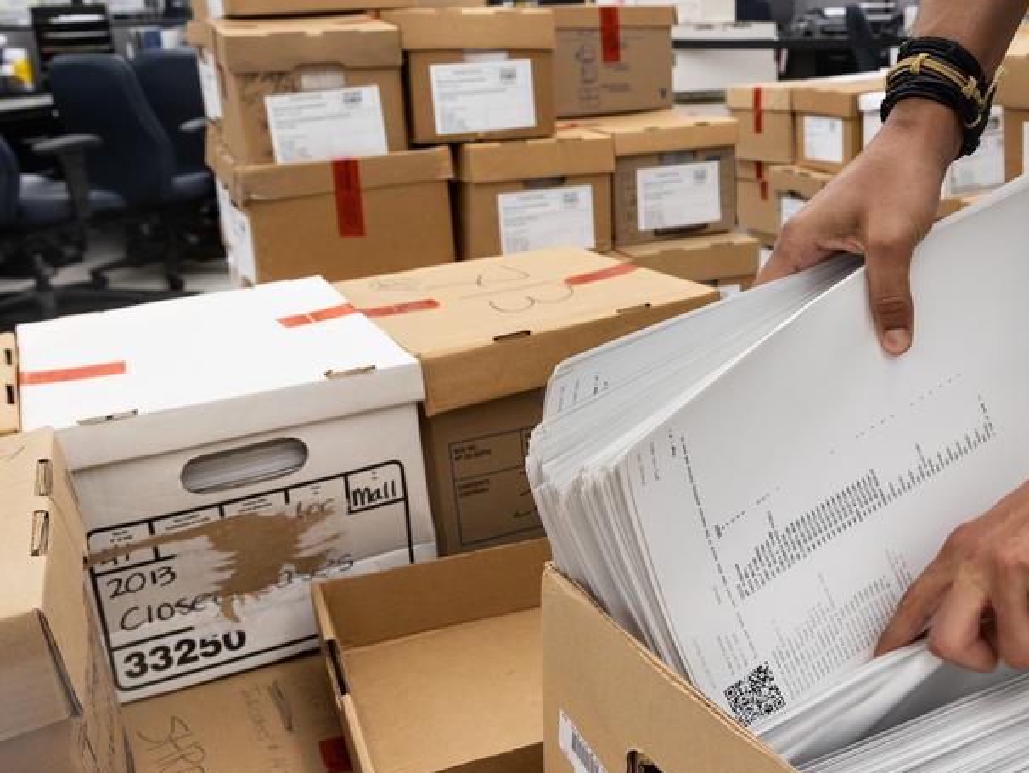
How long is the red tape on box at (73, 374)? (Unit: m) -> 0.08 metres
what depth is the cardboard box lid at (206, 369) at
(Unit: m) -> 1.23 metres
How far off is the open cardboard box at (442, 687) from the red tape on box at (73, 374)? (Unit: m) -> 0.37 metres
